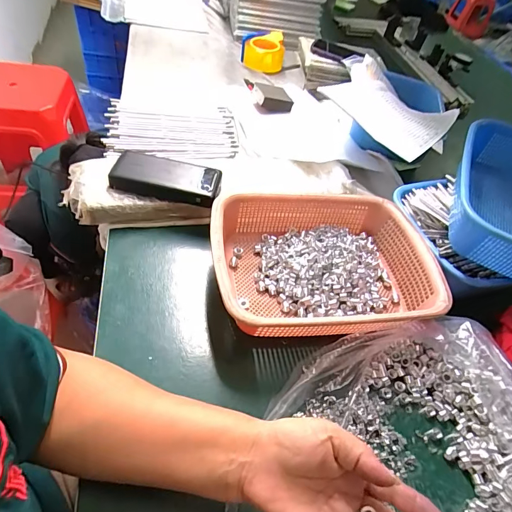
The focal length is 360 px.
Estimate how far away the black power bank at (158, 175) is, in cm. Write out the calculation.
Edges: (111, 168), (219, 191)
Actual size ≈ 16.3 cm
Apparent size = sqrt((219 - 111)^2 + (191 - 168)^2) = 110 px
Distance = focal length * actual size / apparent size = 360 * 16.3 / 110 = 53.3 cm
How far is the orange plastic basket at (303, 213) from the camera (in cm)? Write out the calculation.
Edges: (214, 266), (440, 266)
Actual size ≈ 30.3 cm
Apparent size = 440 - 214 = 226 px
Distance = focal length * actual size / apparent size = 360 * 30.3 / 226 = 48.3 cm
